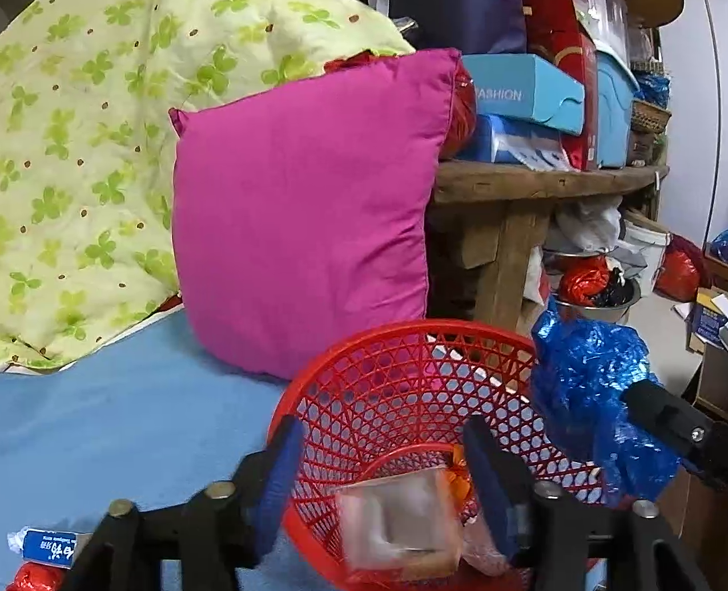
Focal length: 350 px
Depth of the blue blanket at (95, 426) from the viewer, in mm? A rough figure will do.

approximately 367 mm

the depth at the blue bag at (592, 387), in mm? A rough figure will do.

approximately 126 mm

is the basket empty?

No, there are a few items inside it.

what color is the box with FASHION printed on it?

light blue

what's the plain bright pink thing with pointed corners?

It's a pillow.

